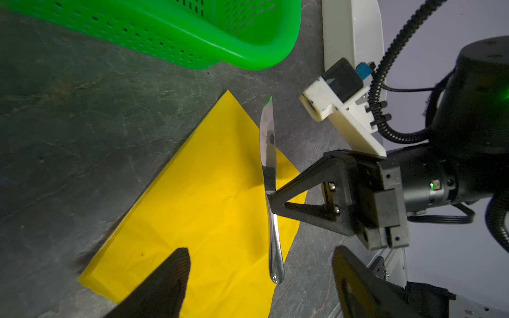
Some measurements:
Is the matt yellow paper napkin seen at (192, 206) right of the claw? No
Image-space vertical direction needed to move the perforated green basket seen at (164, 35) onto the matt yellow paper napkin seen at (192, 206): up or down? Down
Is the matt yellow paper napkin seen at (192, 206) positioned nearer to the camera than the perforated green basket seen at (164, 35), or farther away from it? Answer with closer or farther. Farther
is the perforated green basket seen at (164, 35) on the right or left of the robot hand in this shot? Left
